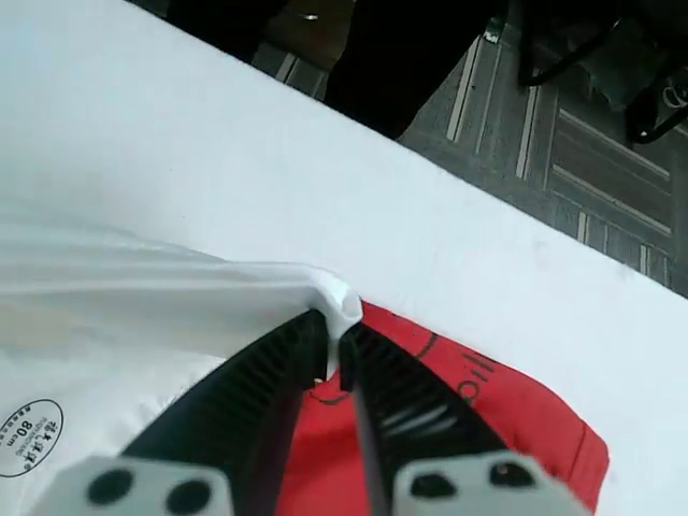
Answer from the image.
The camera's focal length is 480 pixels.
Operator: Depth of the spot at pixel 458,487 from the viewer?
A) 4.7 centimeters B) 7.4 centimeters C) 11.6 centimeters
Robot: B
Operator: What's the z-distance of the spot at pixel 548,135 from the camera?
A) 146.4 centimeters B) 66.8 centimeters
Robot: A
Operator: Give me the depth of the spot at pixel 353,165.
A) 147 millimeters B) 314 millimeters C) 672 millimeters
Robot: B
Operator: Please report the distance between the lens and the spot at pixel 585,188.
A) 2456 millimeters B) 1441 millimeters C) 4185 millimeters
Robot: B
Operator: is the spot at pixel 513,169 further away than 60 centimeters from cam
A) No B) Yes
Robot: B
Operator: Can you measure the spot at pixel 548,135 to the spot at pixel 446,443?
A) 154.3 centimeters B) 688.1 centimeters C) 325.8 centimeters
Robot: A
